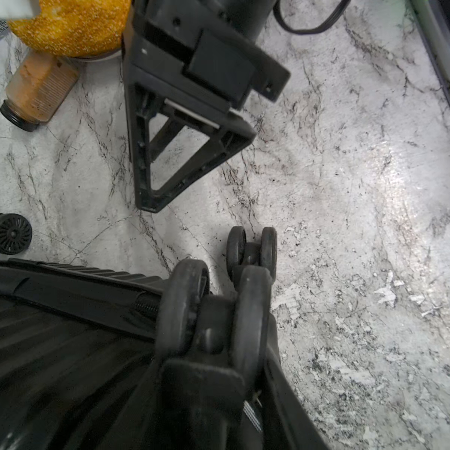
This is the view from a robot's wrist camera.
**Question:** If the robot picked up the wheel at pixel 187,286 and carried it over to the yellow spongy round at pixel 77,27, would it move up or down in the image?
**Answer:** Up.

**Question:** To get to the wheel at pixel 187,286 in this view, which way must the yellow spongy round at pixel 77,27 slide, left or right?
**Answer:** Right.

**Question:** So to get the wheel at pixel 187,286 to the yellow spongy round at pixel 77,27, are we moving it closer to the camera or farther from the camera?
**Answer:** Farther.

